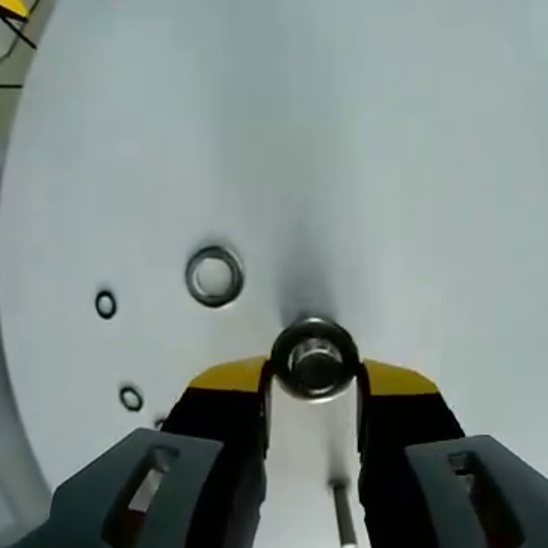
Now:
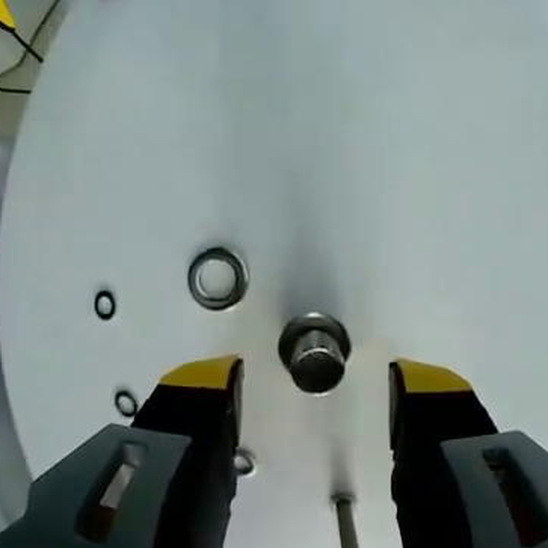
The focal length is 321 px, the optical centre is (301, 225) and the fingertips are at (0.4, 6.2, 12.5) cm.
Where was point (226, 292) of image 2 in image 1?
[223, 289]
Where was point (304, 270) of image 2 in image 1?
[298, 267]
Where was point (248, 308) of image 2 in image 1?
[245, 304]
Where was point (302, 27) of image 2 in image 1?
[293, 21]
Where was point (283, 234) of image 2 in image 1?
[276, 232]
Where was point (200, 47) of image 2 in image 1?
[190, 42]
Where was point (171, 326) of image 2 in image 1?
[170, 324]
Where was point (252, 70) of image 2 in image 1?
[243, 66]
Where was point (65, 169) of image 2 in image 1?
[60, 169]
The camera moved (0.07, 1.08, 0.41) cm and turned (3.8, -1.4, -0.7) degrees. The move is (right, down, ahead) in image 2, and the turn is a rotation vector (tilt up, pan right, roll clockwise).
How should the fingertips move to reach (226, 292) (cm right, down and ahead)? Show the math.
Match in image 1: (223, 289)
Lens distortion: small
With the camera's turn undone = (223, 289) rotated by (-3.8, 1.4, 0.7) degrees = (229, 310)
Parallax in y = 310 − 292 = 18 px
Pixels from centre = 310 − 225 = 85 px
Depth = (focal length × move down − pixels from centre × move ahead) ÷ parallax = (321 × 1.08 − 85 × 0.41) ÷ 18 = (346.68 − 34.85) ÷ 18 = 311.83 ÷ 18 = 17.3 cm
Right of the camera ≈ -4.2 cm
Down from the camera ≈ 3.7 cm
From the fingertips = (right, down, depth) − fingertips = (-4.2, 3.7, 17.3) − (0.4, 6.2, 12.5) = (-4.6, -2.5, 4.8) cm
Would closing now pinch that exact spot? no
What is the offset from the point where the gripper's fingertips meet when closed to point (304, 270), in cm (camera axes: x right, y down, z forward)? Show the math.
Match in image 1: (298, 267)
Lens distortion: small
With the camera's turn undone = (298, 267) rotated by (-3.8, 1.4, 0.7) degrees = (305, 289)
Parallax in y = 289 − 270 = 19 px
Pixels from centre = 289 − 225 = 64 px
Depth = (focal length × move down − pixels from centre × move ahead) ÷ parallax = (321 × 1.08 − 64 × 0.41) ÷ 19 = (346.68 − 26.24) ÷ 19 = 320.44 ÷ 19 = 16.9 cm
Right of the camera = (x − centre x) × depth ÷ focal length = (304 − 301) × 16.9 ÷ 321 = 0.2 cm
Down from the camera = (y − centre y) × depth ÷ focal length = (270 − 225) × 16.9 ÷ 321 = 2.4 cm
From the fingertips = (right, down, depth) − fingertips = (0.2, 2.4, 16.9) − (0.4, 6.2, 12.5) = (-0.2, -3.8, 4.4) cm
Would closing now pinch that exact spot? no
